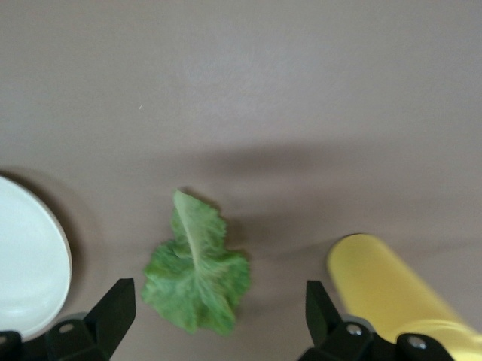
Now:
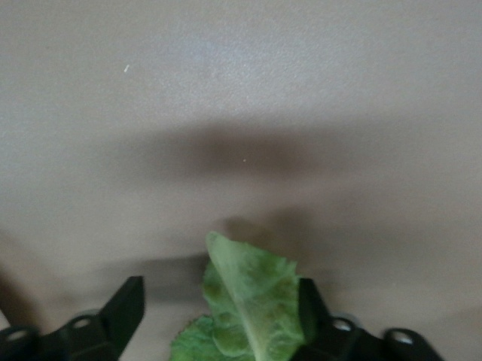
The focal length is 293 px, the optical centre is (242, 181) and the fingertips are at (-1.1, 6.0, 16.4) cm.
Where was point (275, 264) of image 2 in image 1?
[204, 208]
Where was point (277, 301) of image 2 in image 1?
[206, 228]
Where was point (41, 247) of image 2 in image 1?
[85, 196]
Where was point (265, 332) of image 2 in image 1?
[199, 245]
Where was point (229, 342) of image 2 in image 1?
[181, 250]
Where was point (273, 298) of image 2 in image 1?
[203, 226]
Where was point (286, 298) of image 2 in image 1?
[211, 227]
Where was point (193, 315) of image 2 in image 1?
[164, 238]
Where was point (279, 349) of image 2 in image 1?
[207, 256]
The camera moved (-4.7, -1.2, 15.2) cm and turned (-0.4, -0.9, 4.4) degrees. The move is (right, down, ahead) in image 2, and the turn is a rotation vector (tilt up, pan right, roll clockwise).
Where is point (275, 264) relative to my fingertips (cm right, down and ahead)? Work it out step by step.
Same point in image 1: (204, 208)
Lens distortion: small
Without the rotation = (204, 208) rotated by (0.4, 0.9, -4.4) degrees = (211, 209)
Disparity in x = 211 - 275 = -64 px
Pixels from centre = 211 - 242 = -31 px
Depth = (focal length · move right - pixels from centre · move ahead) / disparity = (293 · (-4.7) - (-31) · 15.2) / (-64) = (-1377.1 - (-471.2)) / (-64) = -905.9 / (-64) = 14.2 cm
Right of the camera = (x - centre x) · depth / focal length = (275 - 242) · 14.2 / 293 = 1.6 cm
Down from the camera = (y - centre y) · depth / focal length = (264 - 181) · 14.2 / 293 = 4.0 cm
From the fingertips = (right, down, depth) - fingertips = (1.6, 4.0, 14.2) - (-1.1, 6.0, 16.4) = (2.7, -2.0, -2.2) cm
Between the fingers? no
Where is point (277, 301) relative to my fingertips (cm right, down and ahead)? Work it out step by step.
Same point in image 1: (206, 228)
Lens distortion: small
Without the rotation = (206, 228) rotated by (0.4, 0.9, -4.4) degrees = (214, 228)
Disparity in y = 228 - 301 = -73 px
Pixels from centre = 228 - 181 = 47 px
Depth = (focal length · move down - pixels from centre · move ahead) / disparity = (293 · (-1.2) - 47 · 15.2) / (-73) = (-351.6 - 714.4) / (-73) = -1066 / (-73) = 14.6 cm
Right of the camera = (x - centre x) · depth / focal length = (277 - 242) · 14.6 / 293 = 1.7 cm
Down from the camera = (y - centre y) · depth / focal length = (301 - 181) · 14.6 / 293 = 6.0 cm
From the fingertips = (right, down, depth) - fingertips = (1.7, 6.0, 14.6) - (-1.1, 6.0, 16.4) = (2.8, 0.0, -1.8) cm
Between the fingers? maybe
